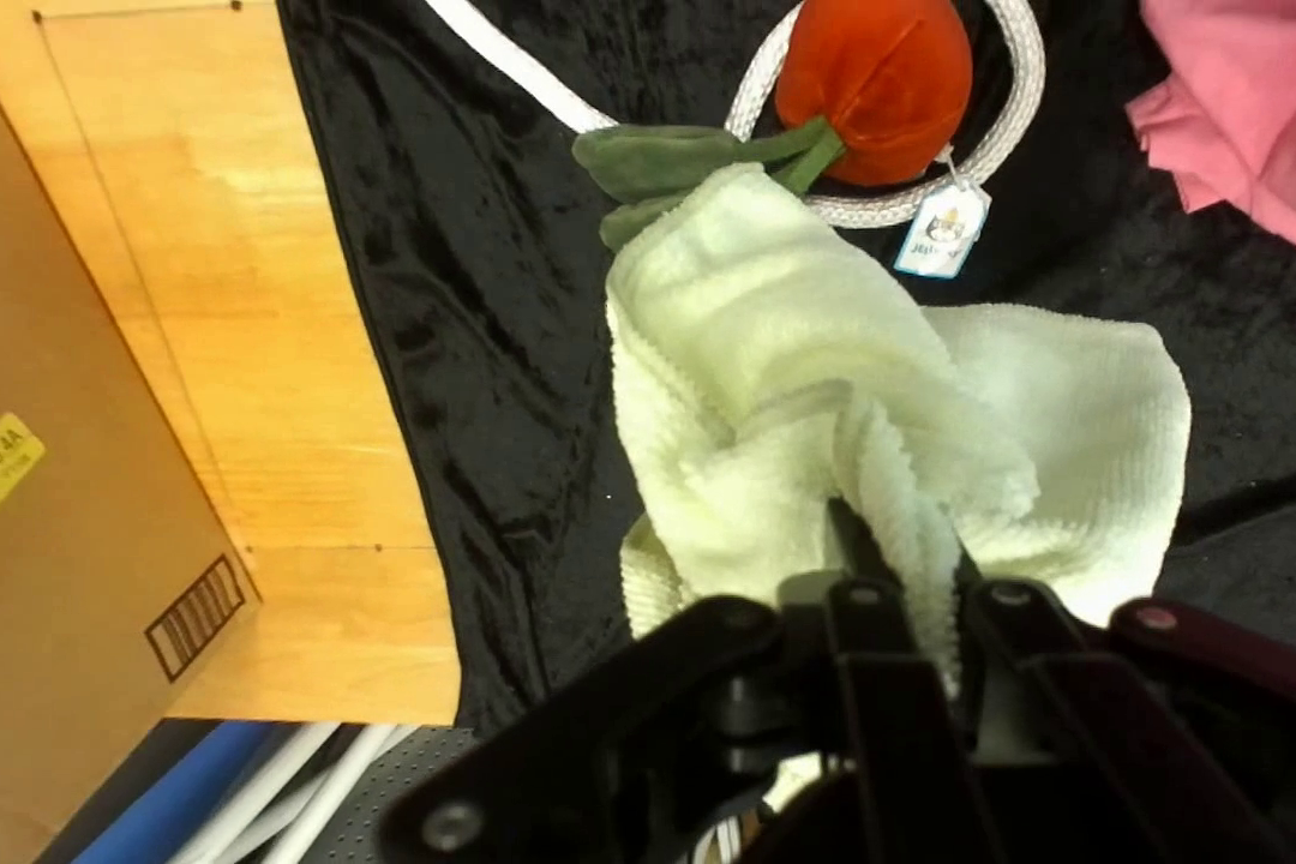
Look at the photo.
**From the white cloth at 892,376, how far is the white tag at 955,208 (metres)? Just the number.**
0.266

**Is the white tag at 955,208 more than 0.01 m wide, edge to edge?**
Yes.

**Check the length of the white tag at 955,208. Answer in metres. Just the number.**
0.046

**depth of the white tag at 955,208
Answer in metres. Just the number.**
0.414

